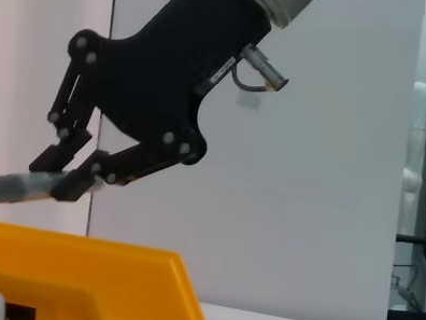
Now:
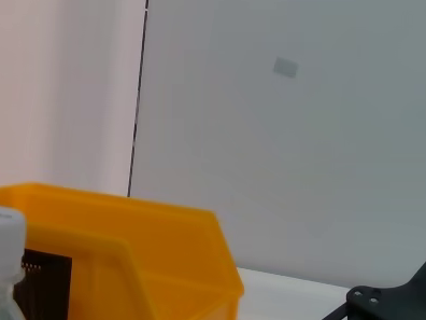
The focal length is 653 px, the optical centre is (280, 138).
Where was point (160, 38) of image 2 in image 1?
hidden
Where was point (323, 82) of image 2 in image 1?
[288, 116]
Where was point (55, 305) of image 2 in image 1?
out of view
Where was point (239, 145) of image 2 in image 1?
[202, 178]
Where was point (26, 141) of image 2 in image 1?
out of view
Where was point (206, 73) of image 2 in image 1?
hidden
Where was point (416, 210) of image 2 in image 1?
[379, 244]
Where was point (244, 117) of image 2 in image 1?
[208, 150]
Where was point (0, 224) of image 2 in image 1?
out of view
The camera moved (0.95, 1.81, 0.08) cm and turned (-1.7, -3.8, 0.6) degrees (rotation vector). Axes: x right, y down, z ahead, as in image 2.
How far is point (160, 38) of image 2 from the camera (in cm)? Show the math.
In image 1: hidden, so can't triangulate
Depth ≈ 86.0 cm
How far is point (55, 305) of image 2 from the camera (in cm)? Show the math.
In image 1: out of view, so can't triangulate
Depth ≈ 39.4 cm
